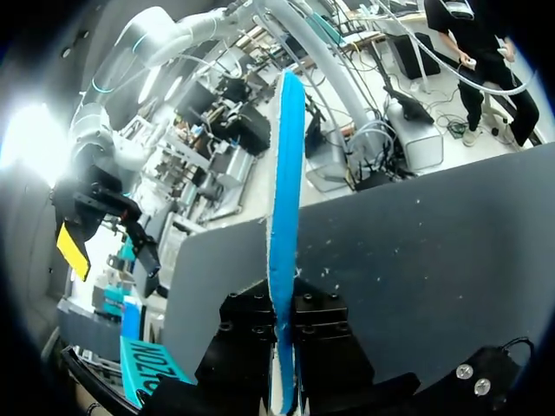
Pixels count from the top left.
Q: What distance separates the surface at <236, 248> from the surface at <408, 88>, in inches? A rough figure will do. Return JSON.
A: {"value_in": 73}
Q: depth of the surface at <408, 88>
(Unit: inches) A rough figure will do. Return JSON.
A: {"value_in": 42}
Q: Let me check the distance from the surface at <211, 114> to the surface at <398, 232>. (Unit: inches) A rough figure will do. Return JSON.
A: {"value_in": 95}
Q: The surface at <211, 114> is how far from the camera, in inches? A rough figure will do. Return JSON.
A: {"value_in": 77}
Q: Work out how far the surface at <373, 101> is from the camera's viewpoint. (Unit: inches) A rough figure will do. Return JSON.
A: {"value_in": 28}
